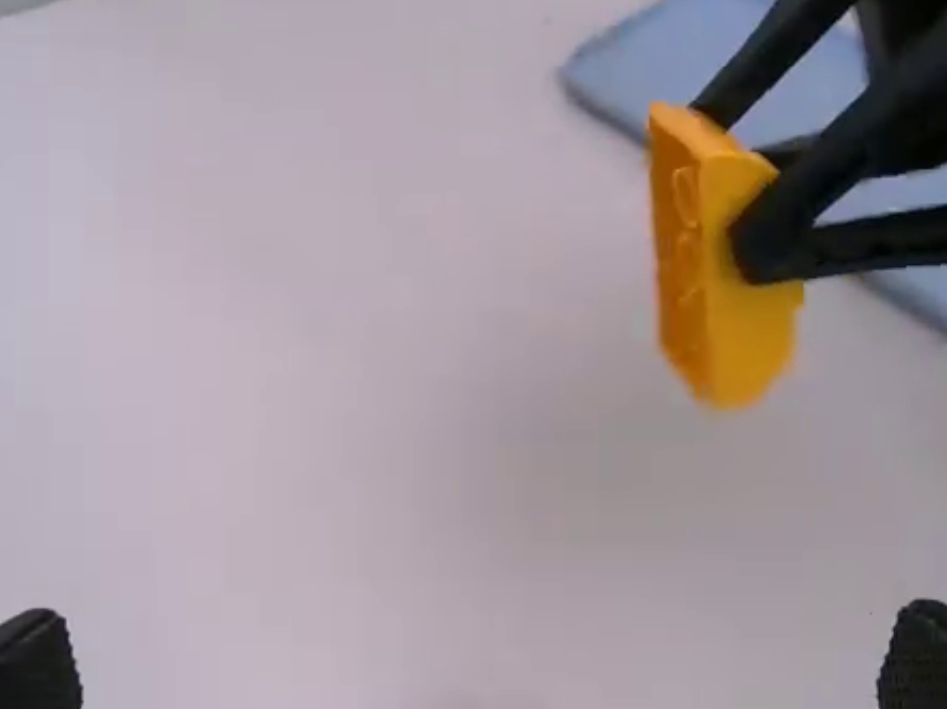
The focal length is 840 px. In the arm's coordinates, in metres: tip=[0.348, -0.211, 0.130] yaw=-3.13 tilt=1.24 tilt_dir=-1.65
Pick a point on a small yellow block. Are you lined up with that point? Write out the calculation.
Small yellow block: pixel (725, 324)
Going straight down, the gripper lands: below the image
Gap right in the image ~ 0.052 m
Gap up in the image ~ 0.077 m
Image right, in the arm's axes = (cos(yaw), sin(yaw)) = (cos(-3.13), sin(-3.13)) = (-1.000, -0.012)
Image up, in the arm's axes = (-sin(yaw), cos(yaw)) = (0.012, -1.000)
Move = gap right * image right + gap up * image up = 0.052 * (-1.000, -0.012) + 0.077 * (0.012, -1.000) = (-0.051, -0.078) m
Goal = tip + move = (0.348, -0.211) + (-0.051, -0.078) = (0.297, -0.289) m
Length of the move = sqrt((-0.051)**2 + (-0.078)**2) = 0.093 m
Lined up (within 0.02 m)? 0.093 >= 0.02, so no
